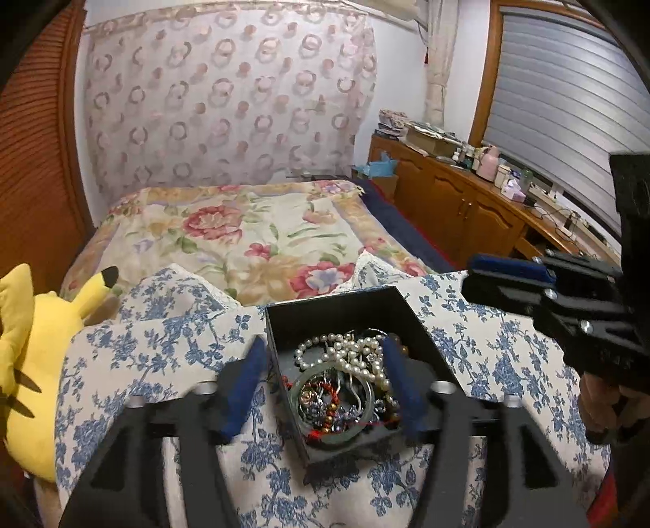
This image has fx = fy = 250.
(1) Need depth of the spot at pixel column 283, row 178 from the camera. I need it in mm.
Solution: The depth is 1949mm.
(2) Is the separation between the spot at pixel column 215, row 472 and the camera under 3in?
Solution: Yes.
